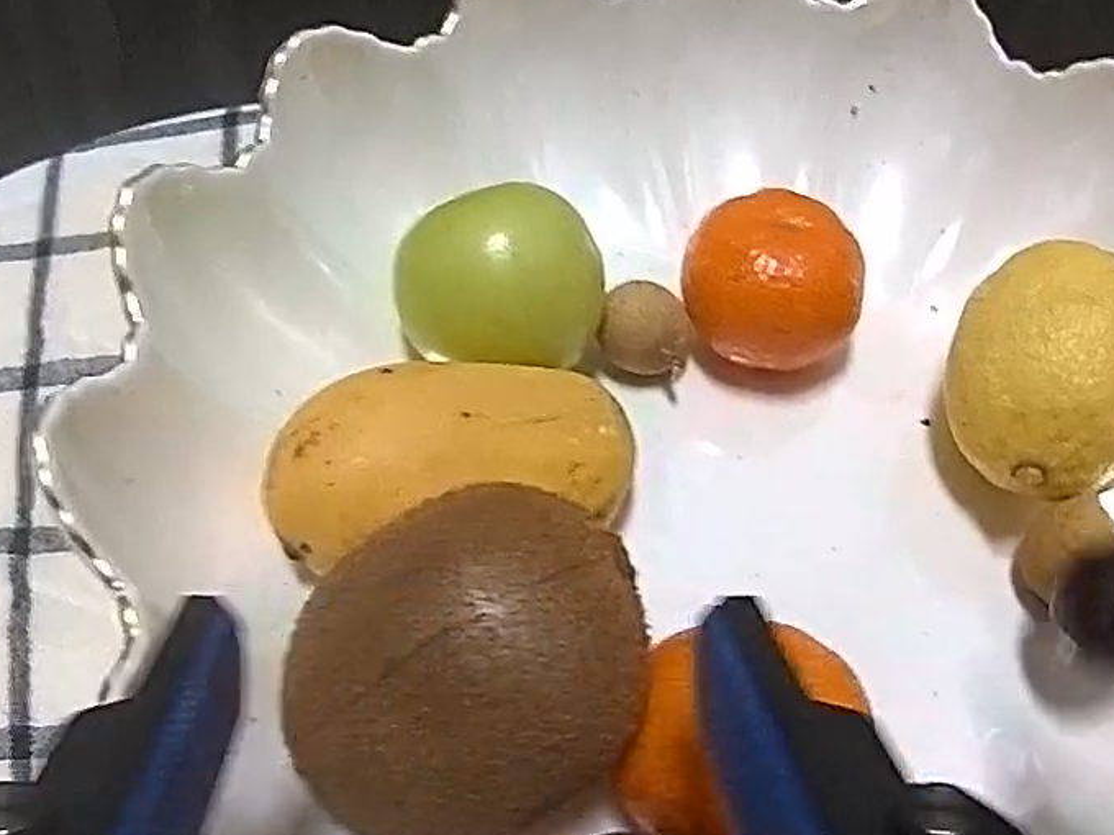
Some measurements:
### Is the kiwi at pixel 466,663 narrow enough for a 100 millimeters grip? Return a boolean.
true

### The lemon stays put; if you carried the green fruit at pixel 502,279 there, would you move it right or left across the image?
right

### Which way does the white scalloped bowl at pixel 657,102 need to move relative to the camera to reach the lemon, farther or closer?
closer

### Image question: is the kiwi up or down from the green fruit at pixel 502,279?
down

